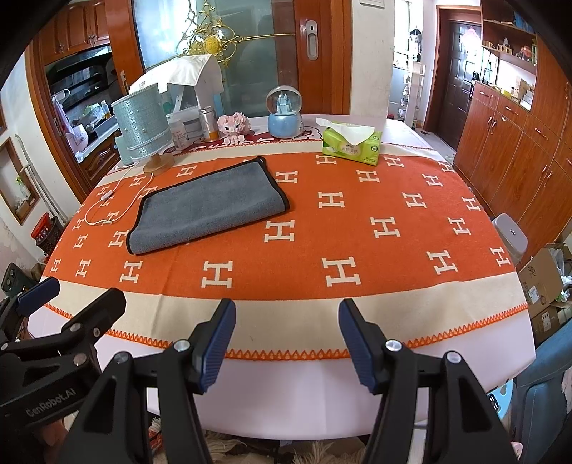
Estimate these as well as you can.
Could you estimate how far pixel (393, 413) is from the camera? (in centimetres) 4.6 centimetres
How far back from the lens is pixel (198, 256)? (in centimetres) 32.3 centimetres
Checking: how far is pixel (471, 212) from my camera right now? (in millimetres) 350 millimetres
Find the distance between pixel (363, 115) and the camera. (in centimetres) 70.3 centimetres
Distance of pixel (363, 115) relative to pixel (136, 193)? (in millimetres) 819 millimetres
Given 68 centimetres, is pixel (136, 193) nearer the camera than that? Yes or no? Yes
